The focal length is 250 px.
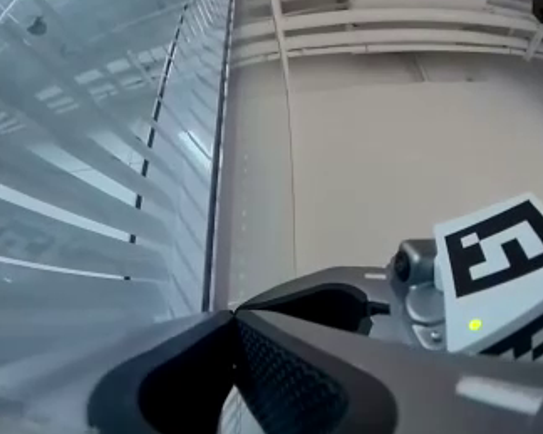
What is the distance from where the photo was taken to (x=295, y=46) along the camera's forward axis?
1467mm

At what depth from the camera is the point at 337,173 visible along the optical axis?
1612 mm

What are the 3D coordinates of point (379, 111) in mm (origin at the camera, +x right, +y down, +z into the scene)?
(811, -742, 1721)

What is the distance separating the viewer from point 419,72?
1.835 m

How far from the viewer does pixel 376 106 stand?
5.678ft

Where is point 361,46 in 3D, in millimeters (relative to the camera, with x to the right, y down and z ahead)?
(680, -1173, 1535)

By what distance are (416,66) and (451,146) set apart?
0.800 meters

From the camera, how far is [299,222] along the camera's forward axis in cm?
153.9

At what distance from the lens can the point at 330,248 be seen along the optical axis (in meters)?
1.514

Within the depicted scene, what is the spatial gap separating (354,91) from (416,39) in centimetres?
61.0

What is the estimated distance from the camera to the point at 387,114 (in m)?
1.715

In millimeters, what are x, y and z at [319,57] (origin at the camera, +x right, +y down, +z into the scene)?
(440, -1298, 1860)

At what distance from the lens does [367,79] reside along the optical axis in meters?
1.803

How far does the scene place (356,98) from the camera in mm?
1749
